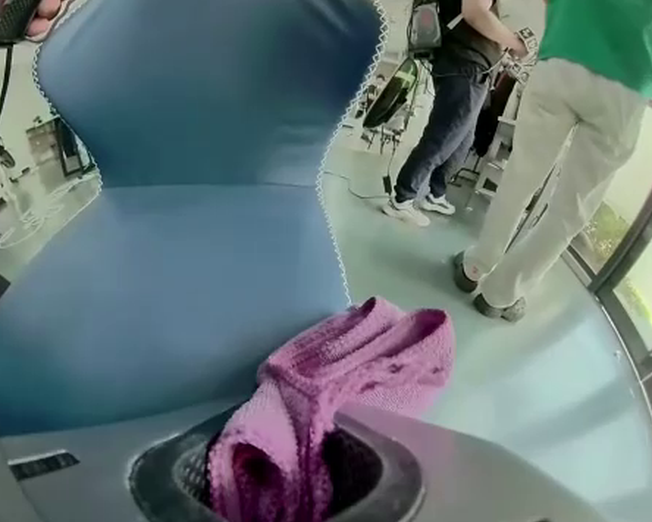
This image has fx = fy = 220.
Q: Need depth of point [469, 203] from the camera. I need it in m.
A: About 1.867 m from the camera.
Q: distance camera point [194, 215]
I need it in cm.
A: It's roughly 24.4 cm from the lens.
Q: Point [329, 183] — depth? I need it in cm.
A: It's roughly 172.1 cm from the lens.
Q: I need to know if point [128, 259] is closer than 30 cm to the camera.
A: yep
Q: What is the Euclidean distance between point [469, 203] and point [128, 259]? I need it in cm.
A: Just about 231.2 cm.
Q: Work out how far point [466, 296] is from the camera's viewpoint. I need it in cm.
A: That's 94.4 cm.
